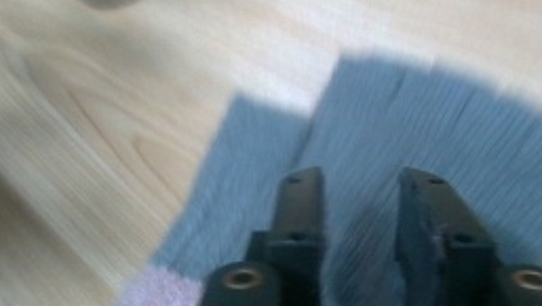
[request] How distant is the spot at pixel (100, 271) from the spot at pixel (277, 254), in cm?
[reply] My estimate is 11.8 cm.
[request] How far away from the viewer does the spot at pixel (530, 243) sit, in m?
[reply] The spot at pixel (530, 243) sits about 0.095 m away.
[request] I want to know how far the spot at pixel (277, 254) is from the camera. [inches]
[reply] The camera is 2.9 in from the spot at pixel (277, 254).
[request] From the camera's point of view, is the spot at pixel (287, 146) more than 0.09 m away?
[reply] yes
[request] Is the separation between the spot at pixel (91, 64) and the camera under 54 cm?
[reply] yes
